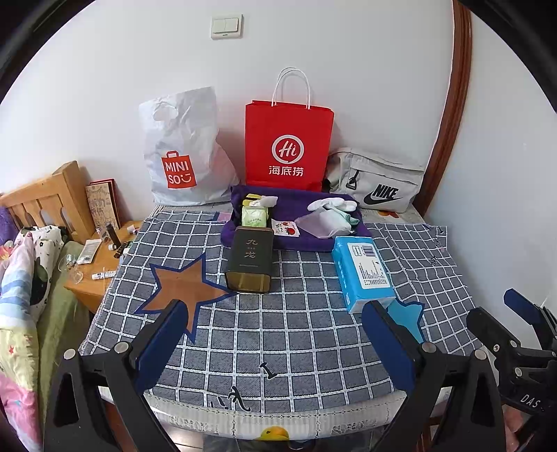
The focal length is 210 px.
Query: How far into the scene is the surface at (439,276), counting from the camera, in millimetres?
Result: about 445 mm
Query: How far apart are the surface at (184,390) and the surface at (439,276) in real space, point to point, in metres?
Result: about 0.624 m
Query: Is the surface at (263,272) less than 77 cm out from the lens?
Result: yes
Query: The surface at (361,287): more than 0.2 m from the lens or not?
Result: yes
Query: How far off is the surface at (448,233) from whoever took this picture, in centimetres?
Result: about 62.4 cm
